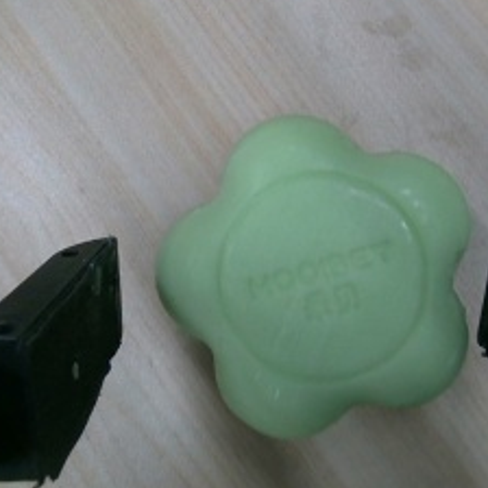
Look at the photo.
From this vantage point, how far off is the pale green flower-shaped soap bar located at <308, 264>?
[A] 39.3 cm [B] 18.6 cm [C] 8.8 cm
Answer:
[C]
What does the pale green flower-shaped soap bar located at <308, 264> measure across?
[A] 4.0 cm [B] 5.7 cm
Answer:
[B]
